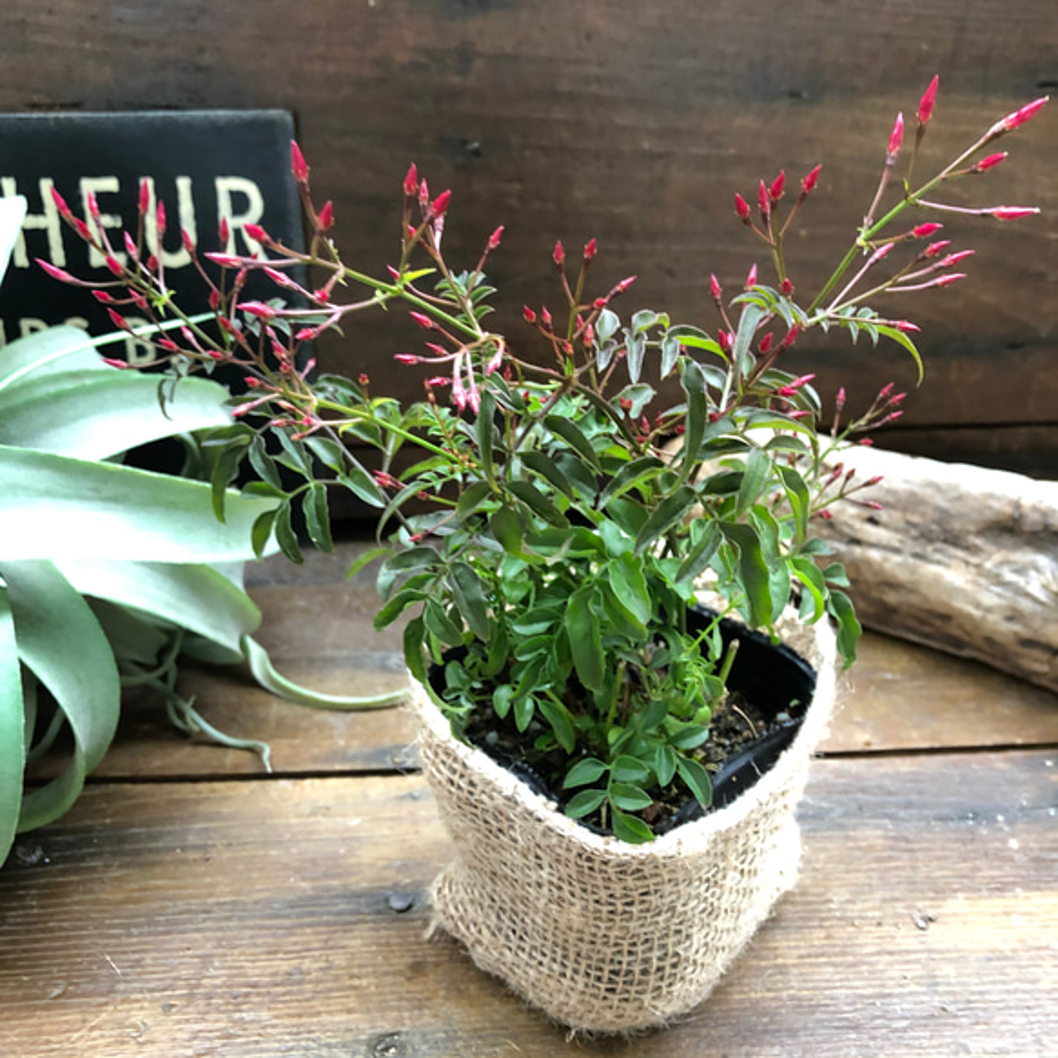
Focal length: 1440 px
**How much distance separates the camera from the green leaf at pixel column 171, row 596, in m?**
Looks like 0.46 m.

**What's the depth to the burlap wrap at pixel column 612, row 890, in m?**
Close to 0.36 m.

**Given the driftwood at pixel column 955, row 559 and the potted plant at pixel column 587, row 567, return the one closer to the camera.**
Pretty sure it's the potted plant.

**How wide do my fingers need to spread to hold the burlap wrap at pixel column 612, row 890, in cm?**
Just about 11 cm.

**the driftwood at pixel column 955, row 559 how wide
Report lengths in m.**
That'd be about 0.07 m.

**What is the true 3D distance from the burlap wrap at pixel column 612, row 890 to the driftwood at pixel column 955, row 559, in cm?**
I get 22 cm.

